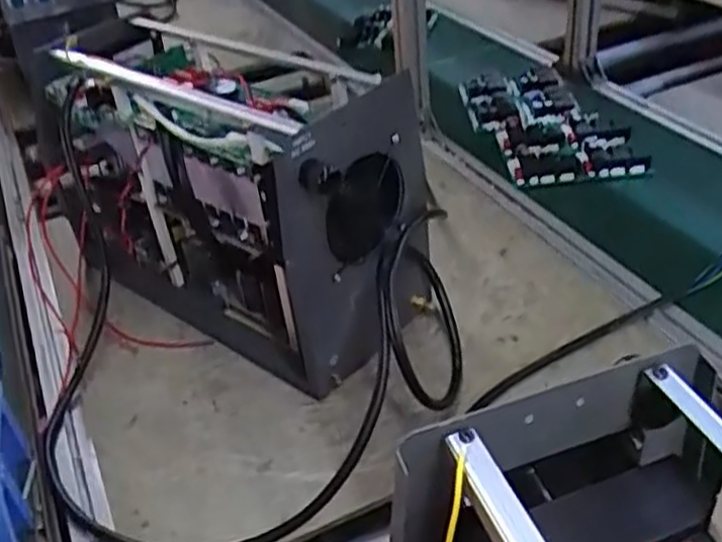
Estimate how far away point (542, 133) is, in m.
1.206
